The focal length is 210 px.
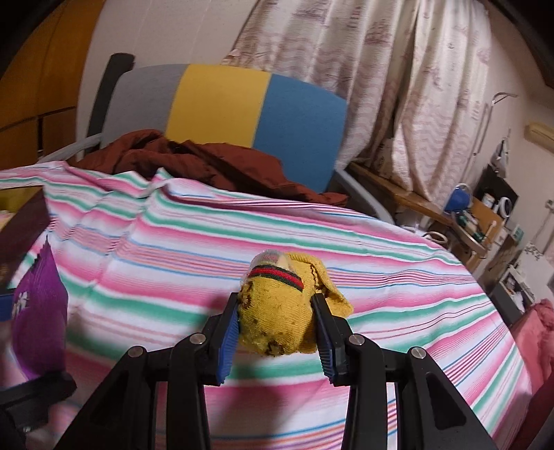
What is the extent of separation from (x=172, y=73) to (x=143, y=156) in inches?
23.53

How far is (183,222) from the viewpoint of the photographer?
25.3cm

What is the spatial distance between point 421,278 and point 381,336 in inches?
7.52

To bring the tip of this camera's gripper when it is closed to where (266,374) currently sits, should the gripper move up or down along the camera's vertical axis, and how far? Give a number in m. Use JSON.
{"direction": "down", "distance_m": 0.061}

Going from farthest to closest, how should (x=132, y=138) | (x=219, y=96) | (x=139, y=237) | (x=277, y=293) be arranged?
1. (x=219, y=96)
2. (x=132, y=138)
3. (x=139, y=237)
4. (x=277, y=293)

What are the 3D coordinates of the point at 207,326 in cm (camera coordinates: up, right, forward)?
(-3.7, -3.0, 8.6)

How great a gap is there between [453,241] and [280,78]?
161.9 centimetres

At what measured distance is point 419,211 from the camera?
767 millimetres

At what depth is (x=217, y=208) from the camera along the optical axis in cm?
29.9

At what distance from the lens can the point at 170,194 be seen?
27.3 centimetres

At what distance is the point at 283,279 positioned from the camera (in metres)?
0.10

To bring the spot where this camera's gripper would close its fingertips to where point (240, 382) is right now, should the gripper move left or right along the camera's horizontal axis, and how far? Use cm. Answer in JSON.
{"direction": "left", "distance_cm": 2.6}

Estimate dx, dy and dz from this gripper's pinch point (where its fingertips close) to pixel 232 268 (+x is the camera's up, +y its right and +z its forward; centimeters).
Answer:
(0.9, -4.6, 9.2)

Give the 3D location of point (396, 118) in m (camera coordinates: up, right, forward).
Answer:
(0.653, 0.637, 0.850)

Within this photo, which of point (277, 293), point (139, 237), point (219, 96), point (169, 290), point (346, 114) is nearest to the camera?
point (277, 293)

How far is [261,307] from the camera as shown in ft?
0.32

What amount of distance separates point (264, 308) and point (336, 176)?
881 mm

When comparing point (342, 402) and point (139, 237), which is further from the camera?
point (139, 237)

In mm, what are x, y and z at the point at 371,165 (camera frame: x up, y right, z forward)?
(443, 551, 1084)

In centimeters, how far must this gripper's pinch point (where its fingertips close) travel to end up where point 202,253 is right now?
12.7

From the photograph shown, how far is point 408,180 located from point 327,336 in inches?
44.67

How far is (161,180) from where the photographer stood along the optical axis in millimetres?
272

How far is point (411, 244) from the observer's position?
1.347 feet

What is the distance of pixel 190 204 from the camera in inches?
11.26

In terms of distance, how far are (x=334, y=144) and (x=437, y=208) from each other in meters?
0.73

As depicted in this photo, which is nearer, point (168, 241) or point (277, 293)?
point (277, 293)
